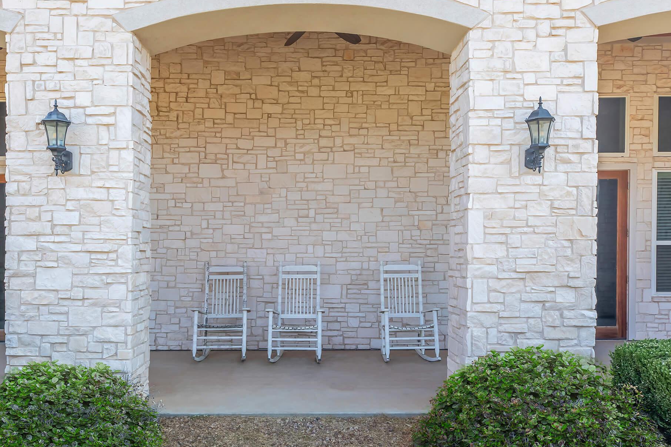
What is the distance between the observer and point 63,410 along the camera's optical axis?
286 cm

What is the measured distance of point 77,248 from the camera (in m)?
3.55

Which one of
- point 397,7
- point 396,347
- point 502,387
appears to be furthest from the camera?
point 396,347

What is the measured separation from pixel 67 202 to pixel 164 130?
7.26 ft

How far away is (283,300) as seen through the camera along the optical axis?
564cm

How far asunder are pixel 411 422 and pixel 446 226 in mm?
2633

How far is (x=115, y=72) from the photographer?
360 cm

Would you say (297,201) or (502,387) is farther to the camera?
(297,201)

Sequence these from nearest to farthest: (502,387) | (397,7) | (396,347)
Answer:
(502,387)
(397,7)
(396,347)

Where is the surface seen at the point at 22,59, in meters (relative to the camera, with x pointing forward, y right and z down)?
(3.56, -2.13, -1.12)

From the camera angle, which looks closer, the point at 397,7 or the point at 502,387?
the point at 502,387

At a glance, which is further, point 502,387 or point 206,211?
point 206,211

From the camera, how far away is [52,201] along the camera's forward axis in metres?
3.56

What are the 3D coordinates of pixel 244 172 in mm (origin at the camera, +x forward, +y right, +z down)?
(5659, -959, -537)

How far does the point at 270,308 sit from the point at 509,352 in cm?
289

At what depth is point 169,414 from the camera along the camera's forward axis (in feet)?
11.9

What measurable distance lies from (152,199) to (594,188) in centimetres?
407

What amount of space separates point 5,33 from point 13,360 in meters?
2.25

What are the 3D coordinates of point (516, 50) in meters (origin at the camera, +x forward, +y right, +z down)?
(3.75, 1.22, -1.17)

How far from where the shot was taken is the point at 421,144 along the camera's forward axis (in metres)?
5.82

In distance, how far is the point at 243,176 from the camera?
566 cm

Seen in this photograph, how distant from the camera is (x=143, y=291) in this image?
3.83 metres

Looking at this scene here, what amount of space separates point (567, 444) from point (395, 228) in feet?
10.6
